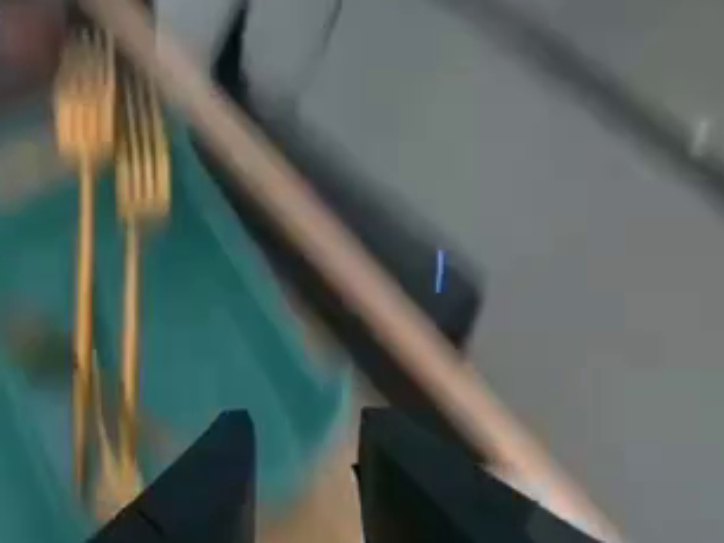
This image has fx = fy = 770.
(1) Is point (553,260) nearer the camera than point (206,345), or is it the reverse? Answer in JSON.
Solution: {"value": "point (206,345)"}
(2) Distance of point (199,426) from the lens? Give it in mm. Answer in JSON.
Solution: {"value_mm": 340}
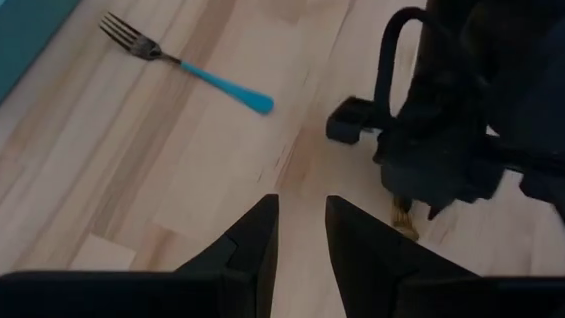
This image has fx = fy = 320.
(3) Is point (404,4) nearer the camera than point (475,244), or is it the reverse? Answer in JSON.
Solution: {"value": "point (475,244)"}
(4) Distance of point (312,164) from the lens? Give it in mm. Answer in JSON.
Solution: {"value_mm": 317}
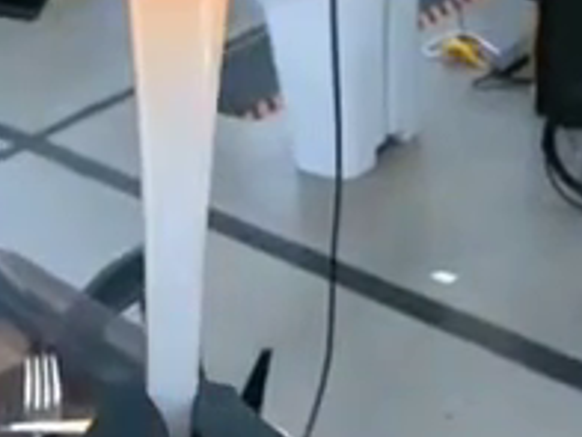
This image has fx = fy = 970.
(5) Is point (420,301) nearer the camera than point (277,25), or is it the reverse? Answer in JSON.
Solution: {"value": "point (420,301)"}
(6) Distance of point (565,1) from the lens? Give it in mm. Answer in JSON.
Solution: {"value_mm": 2316}
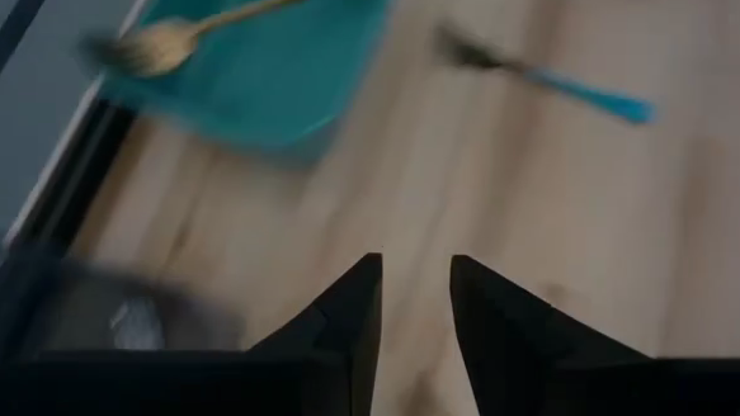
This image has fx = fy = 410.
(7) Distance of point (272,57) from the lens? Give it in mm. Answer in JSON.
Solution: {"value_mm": 300}
